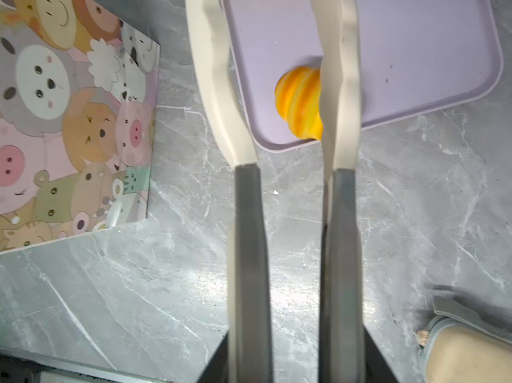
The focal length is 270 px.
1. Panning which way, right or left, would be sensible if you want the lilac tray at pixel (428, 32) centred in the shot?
Right.
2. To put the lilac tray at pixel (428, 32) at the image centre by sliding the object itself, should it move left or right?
Left.
